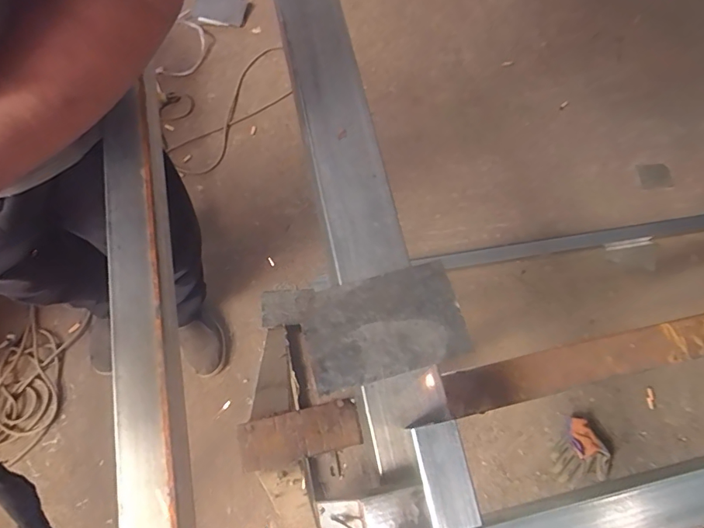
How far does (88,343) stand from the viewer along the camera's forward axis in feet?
3.762

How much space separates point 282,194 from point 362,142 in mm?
865

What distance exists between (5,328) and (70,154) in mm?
1009

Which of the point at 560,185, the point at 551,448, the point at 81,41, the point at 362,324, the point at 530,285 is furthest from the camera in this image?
the point at 560,185

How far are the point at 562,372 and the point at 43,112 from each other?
53.7 centimetres

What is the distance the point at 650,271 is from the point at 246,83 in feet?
4.561

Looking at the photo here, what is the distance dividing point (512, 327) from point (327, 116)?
897 millimetres

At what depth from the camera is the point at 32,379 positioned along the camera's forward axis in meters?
1.137

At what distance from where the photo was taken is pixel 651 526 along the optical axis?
1.175ft

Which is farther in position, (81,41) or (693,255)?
(693,255)

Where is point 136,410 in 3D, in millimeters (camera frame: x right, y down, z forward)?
(-177, 120, 366)

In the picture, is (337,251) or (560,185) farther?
(560,185)

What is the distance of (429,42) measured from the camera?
1458mm

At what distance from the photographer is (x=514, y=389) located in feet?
1.660

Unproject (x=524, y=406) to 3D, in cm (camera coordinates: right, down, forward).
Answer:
(44.4, 36.7, 114.8)

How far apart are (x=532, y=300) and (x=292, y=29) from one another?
988 mm

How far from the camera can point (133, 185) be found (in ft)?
1.413

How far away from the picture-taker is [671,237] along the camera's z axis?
4.381 ft

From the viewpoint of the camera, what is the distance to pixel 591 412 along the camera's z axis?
1.160 metres

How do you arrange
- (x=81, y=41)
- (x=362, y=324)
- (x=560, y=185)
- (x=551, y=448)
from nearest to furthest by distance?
1. (x=81, y=41)
2. (x=362, y=324)
3. (x=551, y=448)
4. (x=560, y=185)

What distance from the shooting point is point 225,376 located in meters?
1.141

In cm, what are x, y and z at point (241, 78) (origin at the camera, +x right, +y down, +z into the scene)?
(-36.5, -61.6, 147.5)

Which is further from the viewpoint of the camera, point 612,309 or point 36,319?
point 612,309
